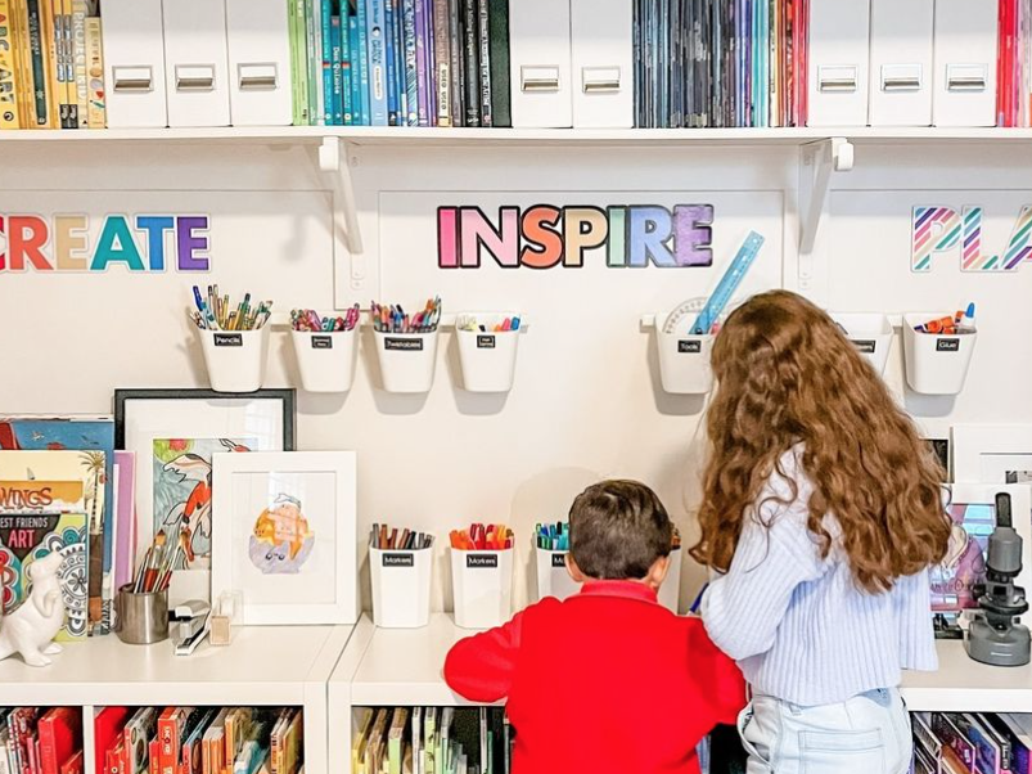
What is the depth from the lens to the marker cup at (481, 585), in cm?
269.1
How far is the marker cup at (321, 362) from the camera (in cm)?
268.6
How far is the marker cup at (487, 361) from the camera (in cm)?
267.6
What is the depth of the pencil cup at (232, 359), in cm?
266.8
